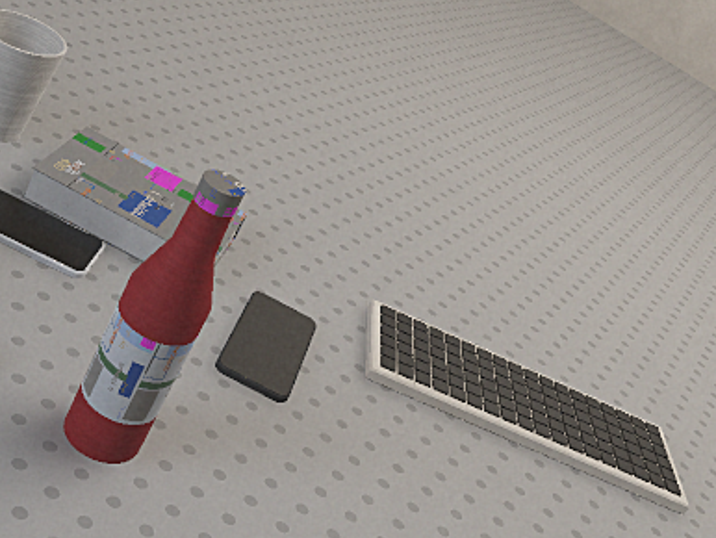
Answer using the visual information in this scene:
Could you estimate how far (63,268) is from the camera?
0.947 meters

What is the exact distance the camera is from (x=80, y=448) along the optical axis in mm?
784

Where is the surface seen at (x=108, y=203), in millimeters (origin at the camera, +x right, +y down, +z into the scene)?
(-233, -61, 1014)

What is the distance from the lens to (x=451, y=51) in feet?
7.056

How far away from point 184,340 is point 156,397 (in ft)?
0.178

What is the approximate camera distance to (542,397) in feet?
3.738

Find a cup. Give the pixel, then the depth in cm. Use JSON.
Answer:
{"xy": [8, 73], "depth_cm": 102.7}

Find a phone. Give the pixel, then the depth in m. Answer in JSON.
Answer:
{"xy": [268, 347], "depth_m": 0.992}

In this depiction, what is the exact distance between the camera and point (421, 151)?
1.617 m

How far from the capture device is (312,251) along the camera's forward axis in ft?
3.942

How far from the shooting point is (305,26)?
1842 millimetres

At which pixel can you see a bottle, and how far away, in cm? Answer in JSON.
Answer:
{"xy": [153, 329], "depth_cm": 73.0}

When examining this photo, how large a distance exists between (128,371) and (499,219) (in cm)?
87.8

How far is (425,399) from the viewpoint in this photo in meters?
1.052

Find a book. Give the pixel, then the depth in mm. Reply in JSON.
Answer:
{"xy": [115, 195], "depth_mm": 1031}

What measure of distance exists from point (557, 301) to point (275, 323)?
0.497 m

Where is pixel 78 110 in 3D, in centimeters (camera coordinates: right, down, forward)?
(-31.2, -17.7, 121.3)
